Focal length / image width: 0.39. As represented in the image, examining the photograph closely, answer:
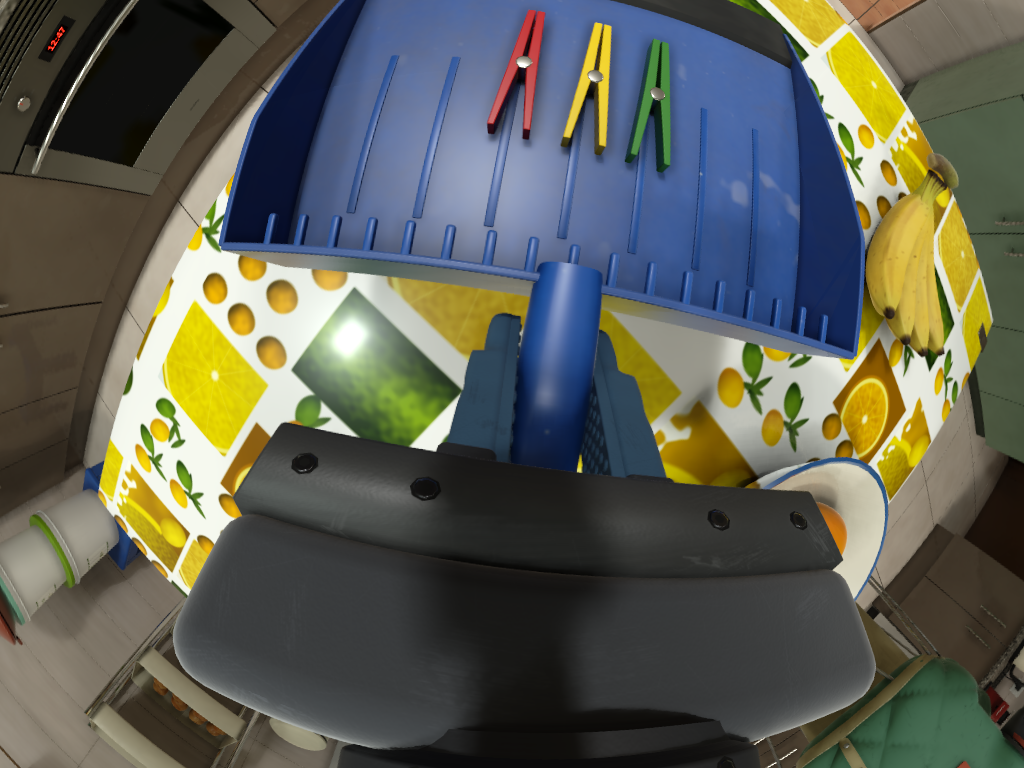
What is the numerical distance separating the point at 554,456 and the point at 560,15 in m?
0.205

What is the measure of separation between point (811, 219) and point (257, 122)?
0.794 ft

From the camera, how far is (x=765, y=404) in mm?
291

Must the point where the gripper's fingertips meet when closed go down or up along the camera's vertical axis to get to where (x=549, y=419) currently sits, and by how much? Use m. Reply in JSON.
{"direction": "down", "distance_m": 0.025}

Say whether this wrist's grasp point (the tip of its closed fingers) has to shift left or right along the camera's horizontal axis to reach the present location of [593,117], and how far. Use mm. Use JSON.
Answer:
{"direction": "right", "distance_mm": 22}

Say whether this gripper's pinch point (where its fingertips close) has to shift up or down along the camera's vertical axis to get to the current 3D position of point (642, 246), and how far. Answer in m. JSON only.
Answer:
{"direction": "up", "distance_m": 0.043}

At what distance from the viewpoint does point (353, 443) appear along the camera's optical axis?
0.065 metres

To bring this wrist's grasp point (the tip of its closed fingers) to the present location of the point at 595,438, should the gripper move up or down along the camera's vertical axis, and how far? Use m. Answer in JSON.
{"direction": "down", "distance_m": 0.029}

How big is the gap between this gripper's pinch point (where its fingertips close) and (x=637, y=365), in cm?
15.3

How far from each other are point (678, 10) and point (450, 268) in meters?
0.198

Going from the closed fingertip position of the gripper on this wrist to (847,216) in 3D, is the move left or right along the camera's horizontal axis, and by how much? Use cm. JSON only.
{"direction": "right", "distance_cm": 13.1}

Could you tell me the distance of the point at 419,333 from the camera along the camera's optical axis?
278mm

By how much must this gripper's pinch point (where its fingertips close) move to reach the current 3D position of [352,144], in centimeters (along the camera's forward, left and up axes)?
(-0.4, 8.4, 9.1)

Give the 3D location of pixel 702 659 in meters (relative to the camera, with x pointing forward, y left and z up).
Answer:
(0.040, -0.025, -0.036)

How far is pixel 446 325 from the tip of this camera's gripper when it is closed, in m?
0.141

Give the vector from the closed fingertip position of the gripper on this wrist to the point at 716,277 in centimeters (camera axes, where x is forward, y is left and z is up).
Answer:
(0.7, -7.7, 3.2)

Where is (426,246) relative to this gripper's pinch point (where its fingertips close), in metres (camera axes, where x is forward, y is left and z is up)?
(0.004, 0.048, 0.041)

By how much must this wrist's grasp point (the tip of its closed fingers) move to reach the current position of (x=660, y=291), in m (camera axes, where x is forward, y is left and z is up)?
(0.008, -0.049, 0.024)

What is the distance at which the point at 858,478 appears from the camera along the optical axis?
246 millimetres

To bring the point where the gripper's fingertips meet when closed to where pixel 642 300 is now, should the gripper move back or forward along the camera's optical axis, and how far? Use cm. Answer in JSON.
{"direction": "back", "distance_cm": 3.6}
